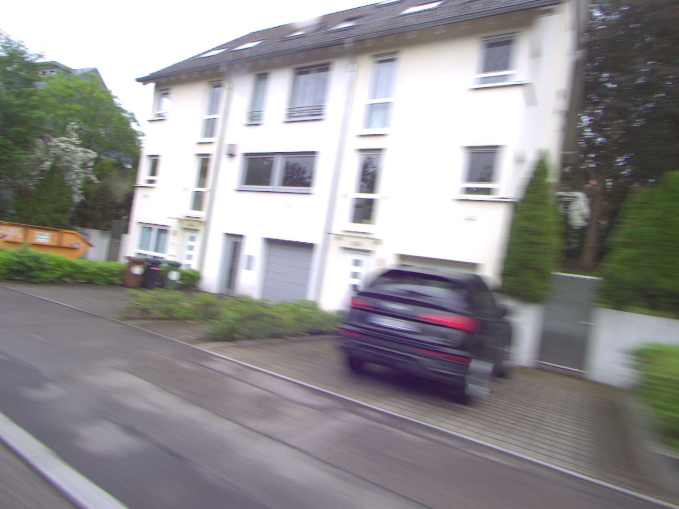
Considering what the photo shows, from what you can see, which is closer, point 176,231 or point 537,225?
point 537,225

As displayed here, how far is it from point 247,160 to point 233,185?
3.17 feet

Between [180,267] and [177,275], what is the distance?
0.29m

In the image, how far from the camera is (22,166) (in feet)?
57.0

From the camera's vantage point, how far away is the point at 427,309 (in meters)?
4.87

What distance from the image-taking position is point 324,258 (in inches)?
494

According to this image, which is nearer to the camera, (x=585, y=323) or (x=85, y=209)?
(x=585, y=323)

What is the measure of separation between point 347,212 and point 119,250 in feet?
37.4

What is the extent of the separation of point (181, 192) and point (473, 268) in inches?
454

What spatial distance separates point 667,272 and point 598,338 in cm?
175

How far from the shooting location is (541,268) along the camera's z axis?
9490mm

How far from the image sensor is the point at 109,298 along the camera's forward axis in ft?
32.2

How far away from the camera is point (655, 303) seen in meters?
8.80

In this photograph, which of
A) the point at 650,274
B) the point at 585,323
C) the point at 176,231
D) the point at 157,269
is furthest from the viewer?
the point at 176,231

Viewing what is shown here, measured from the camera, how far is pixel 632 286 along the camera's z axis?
866 cm

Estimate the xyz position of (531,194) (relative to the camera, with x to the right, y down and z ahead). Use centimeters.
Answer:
(442, -134, 992)

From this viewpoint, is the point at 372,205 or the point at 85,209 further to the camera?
the point at 85,209

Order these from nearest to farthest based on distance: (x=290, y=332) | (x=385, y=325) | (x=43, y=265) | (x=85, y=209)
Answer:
(x=385, y=325) → (x=290, y=332) → (x=43, y=265) → (x=85, y=209)

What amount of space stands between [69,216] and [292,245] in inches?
480

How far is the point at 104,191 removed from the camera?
19.1 metres

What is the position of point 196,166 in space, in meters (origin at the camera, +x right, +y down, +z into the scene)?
(-5.62, -3.33, 16.29)

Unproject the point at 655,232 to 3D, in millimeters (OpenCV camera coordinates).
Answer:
(6222, -417, 8530)

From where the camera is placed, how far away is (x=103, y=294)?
1045cm
